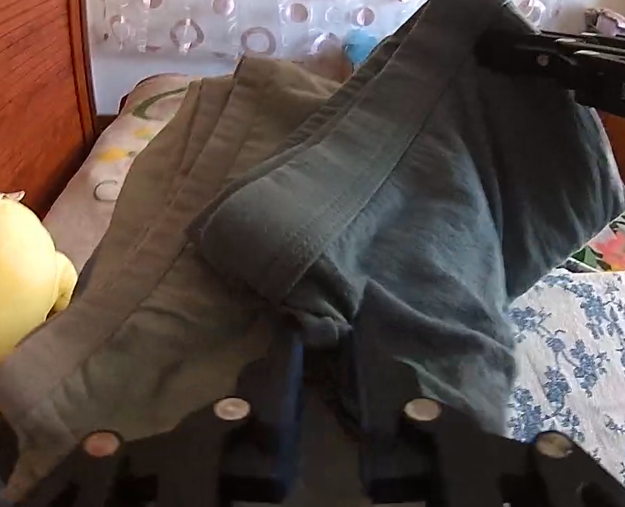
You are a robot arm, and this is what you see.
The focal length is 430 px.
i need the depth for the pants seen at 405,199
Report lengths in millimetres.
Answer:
146
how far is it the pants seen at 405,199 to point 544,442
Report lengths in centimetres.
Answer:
9.8
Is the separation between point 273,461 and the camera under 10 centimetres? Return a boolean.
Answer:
true
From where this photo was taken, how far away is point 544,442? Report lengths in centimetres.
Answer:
6.6
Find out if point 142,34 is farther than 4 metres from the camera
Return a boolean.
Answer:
false
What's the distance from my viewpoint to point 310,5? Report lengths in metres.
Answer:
1.609
